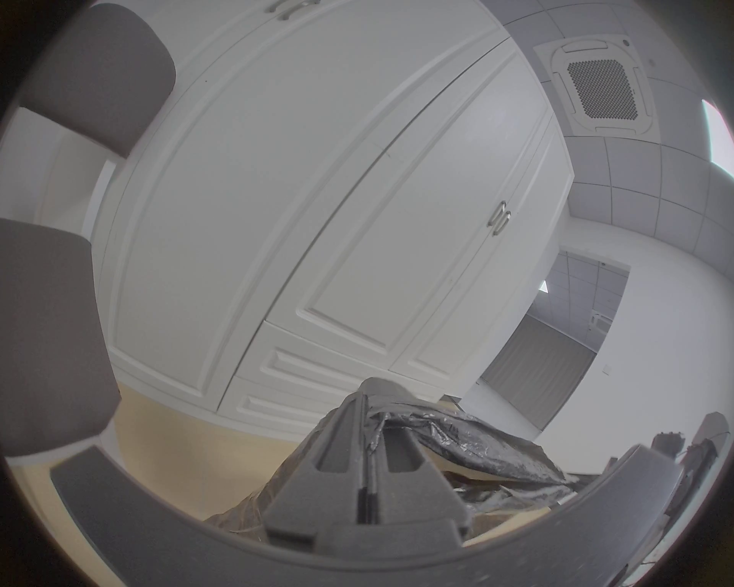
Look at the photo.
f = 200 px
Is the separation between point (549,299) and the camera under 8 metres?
Yes
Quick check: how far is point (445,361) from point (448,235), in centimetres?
I get 47 centimetres.
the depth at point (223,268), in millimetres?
Close to 332 millimetres.
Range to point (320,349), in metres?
The camera is 0.48 metres from point (320,349).
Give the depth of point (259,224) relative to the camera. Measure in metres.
That's 0.33 metres.
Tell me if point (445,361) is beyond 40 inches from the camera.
No
